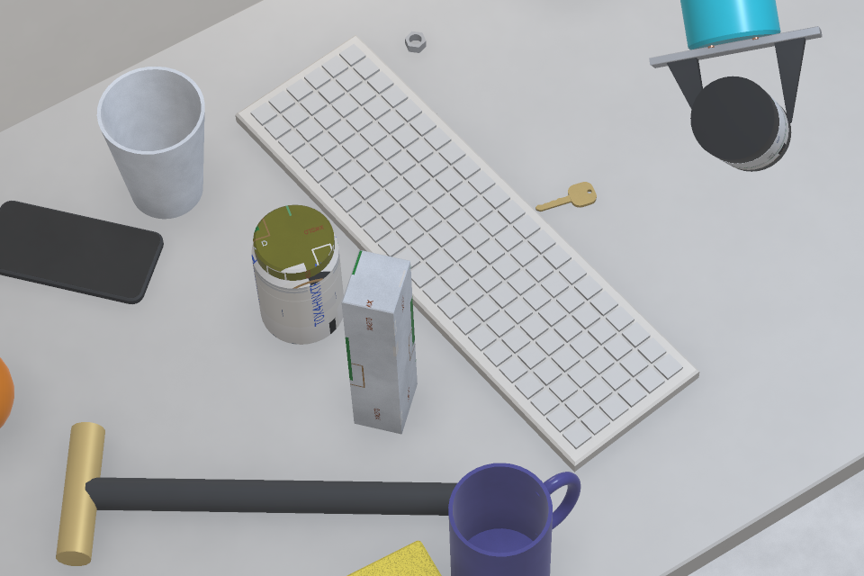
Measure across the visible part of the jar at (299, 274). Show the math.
Real size ≈ 6.5 cm
Edges: (256, 279), (340, 270)
Size in the image = √((340 − 256)² + (279 − 270)²) = 84 px
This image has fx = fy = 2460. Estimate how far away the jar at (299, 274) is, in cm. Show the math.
Depth = focal length × real size ÷ size in the image = 2460 × 6.5 ÷ 84 = 190.4 cm
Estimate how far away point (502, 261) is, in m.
1.99
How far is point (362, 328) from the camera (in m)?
1.80
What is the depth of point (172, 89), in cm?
199.1
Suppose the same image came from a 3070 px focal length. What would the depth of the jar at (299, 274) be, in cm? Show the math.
Depth = focal length × real size ÷ size in the image = 3070 × 6.5 ÷ 84 = 237.6 cm
